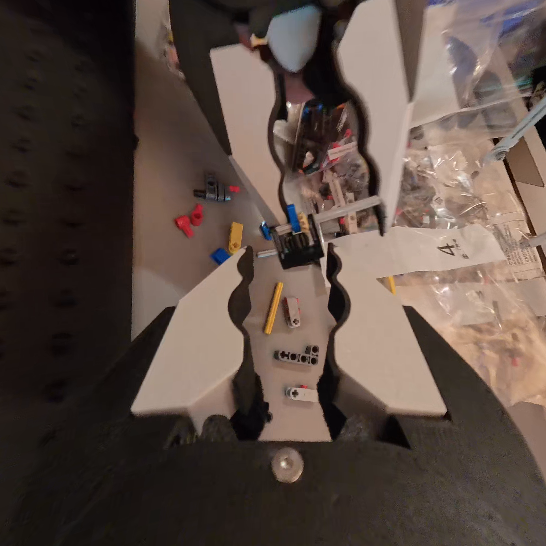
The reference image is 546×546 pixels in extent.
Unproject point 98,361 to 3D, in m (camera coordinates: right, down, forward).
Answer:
(-0.085, 0.044, 0.141)

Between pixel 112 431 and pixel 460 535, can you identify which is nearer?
pixel 460 535

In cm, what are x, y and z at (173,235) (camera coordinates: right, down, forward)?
(-6.7, -2.6, 19.4)

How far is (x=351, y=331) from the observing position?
8.1 cm

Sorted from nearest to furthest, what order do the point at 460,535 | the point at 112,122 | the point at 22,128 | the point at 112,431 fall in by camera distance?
the point at 460,535, the point at 112,431, the point at 22,128, the point at 112,122

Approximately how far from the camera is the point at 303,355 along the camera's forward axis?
19.1 cm

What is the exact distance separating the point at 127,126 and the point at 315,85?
0.438 ft

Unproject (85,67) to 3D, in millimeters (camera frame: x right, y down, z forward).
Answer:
(-119, -132, 186)

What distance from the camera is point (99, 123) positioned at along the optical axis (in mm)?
178

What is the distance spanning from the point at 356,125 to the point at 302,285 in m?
0.12

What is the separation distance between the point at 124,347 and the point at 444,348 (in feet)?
0.50

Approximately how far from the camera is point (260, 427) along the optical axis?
169 mm

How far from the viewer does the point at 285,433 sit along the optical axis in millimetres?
179

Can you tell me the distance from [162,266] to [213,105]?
0.10m

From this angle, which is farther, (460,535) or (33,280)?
(33,280)

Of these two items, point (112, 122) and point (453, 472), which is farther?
point (112, 122)

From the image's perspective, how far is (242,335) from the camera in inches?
3.21

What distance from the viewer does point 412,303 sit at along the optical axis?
0.24 meters

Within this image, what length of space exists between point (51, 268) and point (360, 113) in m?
0.17

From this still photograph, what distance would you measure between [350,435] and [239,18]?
155mm

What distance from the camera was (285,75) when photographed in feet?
0.50

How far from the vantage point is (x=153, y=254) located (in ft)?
0.61

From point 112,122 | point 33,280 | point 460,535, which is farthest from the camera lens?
point 112,122
